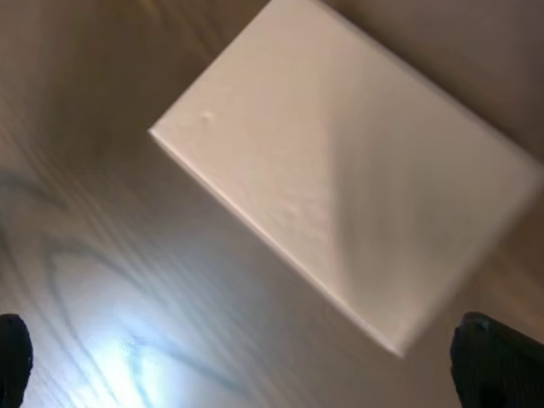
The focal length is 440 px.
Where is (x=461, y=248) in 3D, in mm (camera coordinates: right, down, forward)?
(107, 25, 256)

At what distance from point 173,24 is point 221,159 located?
0.197 m

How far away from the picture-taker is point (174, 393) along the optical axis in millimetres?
349

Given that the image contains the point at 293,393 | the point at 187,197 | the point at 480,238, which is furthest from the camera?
the point at 187,197

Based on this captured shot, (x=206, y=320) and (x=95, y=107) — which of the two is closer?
(x=206, y=320)

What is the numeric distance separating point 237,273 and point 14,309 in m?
0.199

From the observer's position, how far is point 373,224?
26.0cm

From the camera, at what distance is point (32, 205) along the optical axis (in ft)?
1.229

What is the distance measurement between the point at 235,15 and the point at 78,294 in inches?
11.27

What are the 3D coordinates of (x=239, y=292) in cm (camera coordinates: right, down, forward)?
(-2.7, 7.2, 35.8)

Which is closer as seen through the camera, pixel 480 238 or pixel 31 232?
pixel 480 238

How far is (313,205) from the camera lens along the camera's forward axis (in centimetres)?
26.3

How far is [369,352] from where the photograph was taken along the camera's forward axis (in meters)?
0.348

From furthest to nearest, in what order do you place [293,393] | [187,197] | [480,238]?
1. [187,197]
2. [293,393]
3. [480,238]

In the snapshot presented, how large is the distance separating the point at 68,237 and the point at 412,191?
28.5 cm

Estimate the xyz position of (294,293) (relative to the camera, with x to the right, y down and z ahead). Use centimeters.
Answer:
(1.8, 7.2, 35.6)

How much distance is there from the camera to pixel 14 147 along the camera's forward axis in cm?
38.2

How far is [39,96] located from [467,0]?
39.7 centimetres

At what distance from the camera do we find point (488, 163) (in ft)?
0.864

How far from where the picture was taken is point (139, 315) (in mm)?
358

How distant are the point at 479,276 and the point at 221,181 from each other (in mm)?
223

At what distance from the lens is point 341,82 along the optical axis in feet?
0.895
